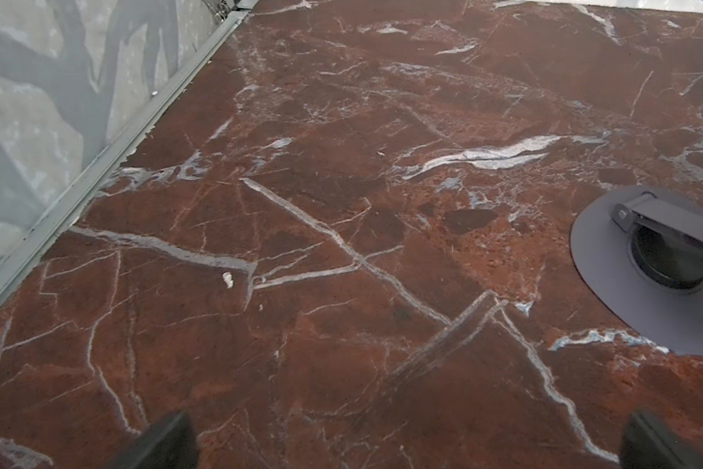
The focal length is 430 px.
hand lateral shift for the grey disc stand located at column 628, row 299: 10.0 cm to the right
forward reach from the gripper tips to the grey disc stand located at column 628, row 299: 8.9 cm
